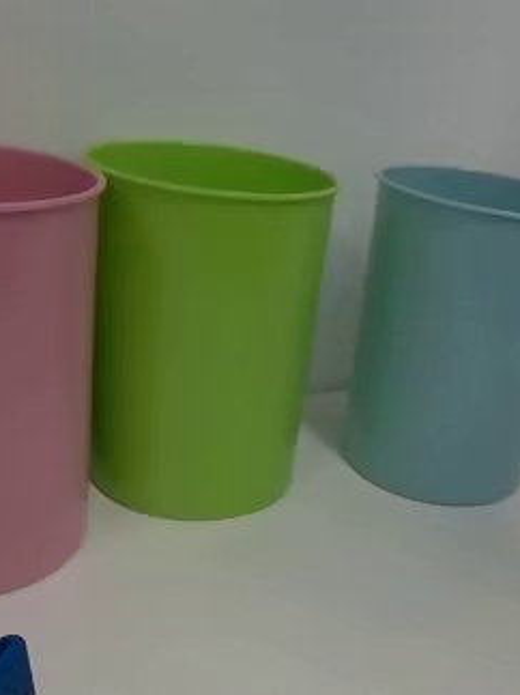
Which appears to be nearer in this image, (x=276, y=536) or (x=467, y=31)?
(x=276, y=536)

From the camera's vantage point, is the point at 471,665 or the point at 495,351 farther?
the point at 495,351

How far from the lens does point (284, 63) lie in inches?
24.23

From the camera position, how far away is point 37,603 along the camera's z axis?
0.450 metres

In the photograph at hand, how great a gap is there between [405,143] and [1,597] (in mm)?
464

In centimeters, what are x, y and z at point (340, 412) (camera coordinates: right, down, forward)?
(7.1, 5.7, 73.1)

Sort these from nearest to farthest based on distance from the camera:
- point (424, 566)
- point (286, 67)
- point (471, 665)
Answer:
point (471, 665) < point (424, 566) < point (286, 67)

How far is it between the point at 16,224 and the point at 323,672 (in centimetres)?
26.3

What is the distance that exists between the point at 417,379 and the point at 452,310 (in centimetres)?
5.5

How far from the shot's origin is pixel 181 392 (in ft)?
1.652

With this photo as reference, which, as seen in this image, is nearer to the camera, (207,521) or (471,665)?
(471,665)

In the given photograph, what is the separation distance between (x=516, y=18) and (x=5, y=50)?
1.382ft

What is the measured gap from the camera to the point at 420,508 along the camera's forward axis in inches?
23.08

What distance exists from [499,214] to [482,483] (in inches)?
7.75

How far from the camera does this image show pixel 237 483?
53.9 centimetres

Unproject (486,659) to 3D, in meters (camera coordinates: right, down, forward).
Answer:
(0.124, 0.171, 0.442)

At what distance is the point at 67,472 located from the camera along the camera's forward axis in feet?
1.515

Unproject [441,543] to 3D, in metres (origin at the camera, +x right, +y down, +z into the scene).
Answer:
(0.121, 0.130, 0.546)

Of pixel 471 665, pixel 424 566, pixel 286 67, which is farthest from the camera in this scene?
pixel 286 67

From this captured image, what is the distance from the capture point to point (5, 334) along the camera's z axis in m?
0.402

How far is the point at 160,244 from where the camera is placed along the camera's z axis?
46.8 cm

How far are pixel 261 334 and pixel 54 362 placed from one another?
0.405 feet

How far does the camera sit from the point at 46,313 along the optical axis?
1.354 ft
